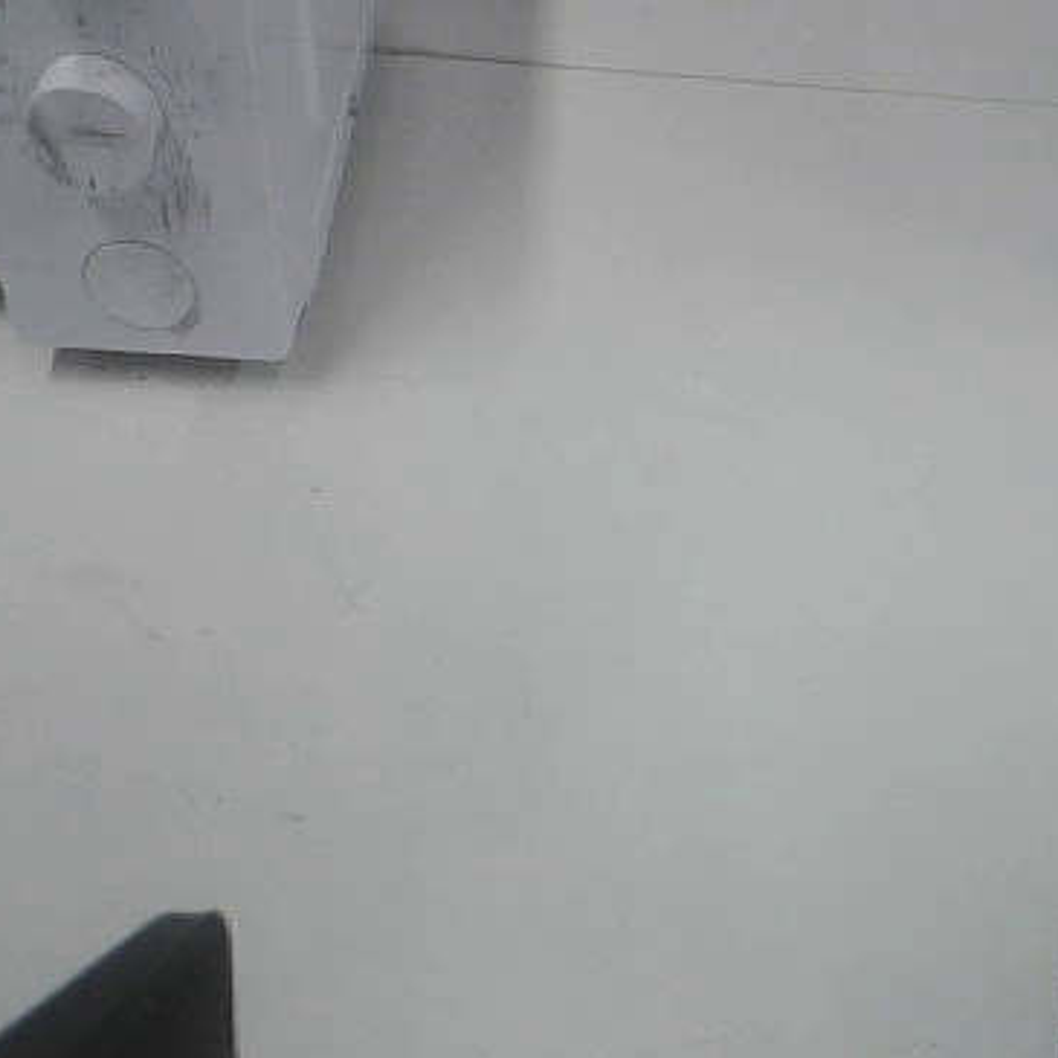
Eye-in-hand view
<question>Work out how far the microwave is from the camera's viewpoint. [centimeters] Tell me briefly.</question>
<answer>Roughly 42.9 centimeters.</answer>
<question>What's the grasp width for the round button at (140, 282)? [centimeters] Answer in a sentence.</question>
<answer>I'd estimate 3.6 centimeters.</answer>
